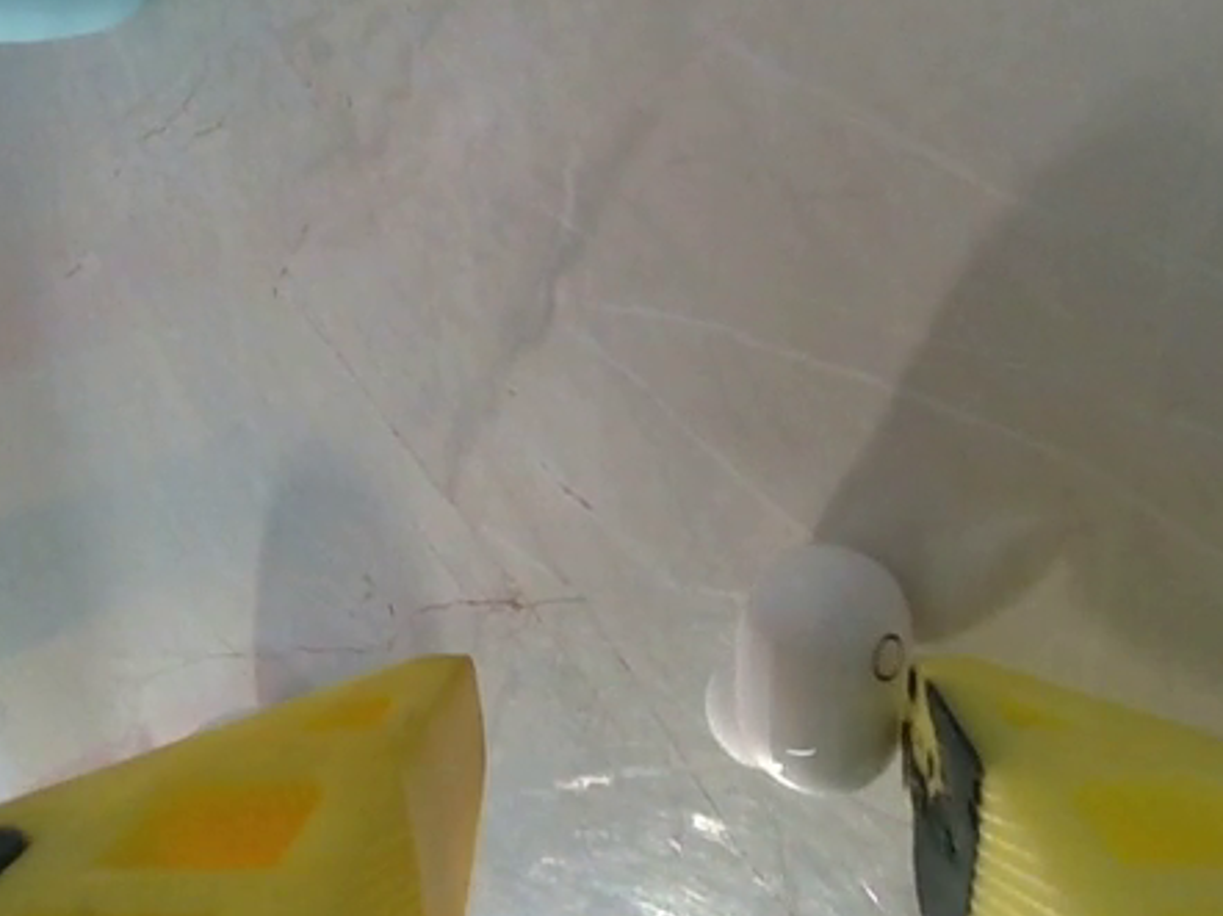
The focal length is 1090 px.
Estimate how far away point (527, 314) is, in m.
0.124
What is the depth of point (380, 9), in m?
0.126
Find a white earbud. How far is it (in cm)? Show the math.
Location: (806, 707)
Edges: (775, 776), (874, 562)
Size in the image = √((874 - 775)² + (776 - 562)²) = 236 px
True size ≈ 2.1 cm
Depth = focal length × true size / size in the image = 1090 × 2.1 / 236 = 9.7 cm
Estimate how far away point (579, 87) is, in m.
0.109
